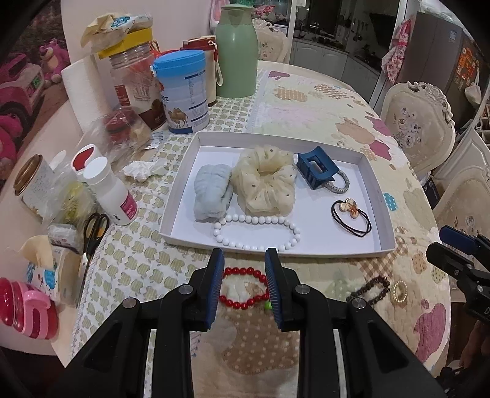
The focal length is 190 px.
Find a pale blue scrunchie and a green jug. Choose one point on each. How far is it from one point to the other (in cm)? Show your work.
Pale blue scrunchie: at (213, 189), depth ≈ 24.2 cm
Green jug: at (237, 80), depth ≈ 42.8 cm
Gap across the image ≈ 31.6 cm
Depth gap = 42.8 - 24.2 = 18.6 cm
Total distance = √(gap across the image² + depth gap²) = √(31.6² + 18.6²) = 36.7 cm
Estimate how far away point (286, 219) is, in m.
0.257
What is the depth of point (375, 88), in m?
1.413
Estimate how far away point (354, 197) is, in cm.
29.3
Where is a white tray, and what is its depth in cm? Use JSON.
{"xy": [324, 238], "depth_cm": 25.0}
